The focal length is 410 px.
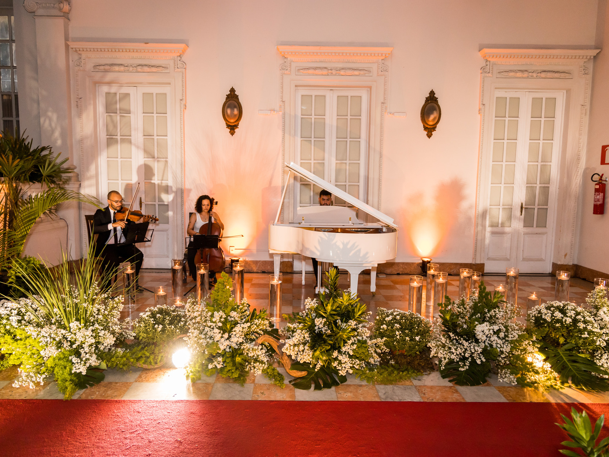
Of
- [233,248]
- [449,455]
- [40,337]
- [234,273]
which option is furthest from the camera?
[233,248]

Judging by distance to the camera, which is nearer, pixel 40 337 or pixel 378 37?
pixel 40 337

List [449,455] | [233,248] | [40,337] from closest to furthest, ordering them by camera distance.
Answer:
[449,455], [40,337], [233,248]

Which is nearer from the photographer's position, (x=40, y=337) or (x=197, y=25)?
(x=40, y=337)

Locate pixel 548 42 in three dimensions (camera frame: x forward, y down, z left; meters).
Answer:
(6.44, -2.87, -3.76)

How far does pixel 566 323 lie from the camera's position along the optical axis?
324 cm

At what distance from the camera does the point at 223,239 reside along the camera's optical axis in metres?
6.63

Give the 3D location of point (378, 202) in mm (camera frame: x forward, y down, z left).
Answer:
(6599, -425, -1182)

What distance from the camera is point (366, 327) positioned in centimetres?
401

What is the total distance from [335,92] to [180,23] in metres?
2.61

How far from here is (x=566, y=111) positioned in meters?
6.62

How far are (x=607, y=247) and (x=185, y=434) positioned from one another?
6.44 meters

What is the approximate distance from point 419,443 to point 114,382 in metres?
2.18

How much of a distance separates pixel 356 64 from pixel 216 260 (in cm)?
369

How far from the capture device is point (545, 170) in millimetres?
6779

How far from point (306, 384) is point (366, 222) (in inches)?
156

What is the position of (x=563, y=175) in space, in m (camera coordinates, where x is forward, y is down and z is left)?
(6.71, -0.86, -4.16)

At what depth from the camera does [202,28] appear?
246 inches

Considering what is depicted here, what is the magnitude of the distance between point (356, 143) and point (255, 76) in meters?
1.91

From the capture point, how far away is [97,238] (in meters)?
4.96

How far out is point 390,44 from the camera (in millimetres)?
6368

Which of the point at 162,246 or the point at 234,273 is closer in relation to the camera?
the point at 234,273

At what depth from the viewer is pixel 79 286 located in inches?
123
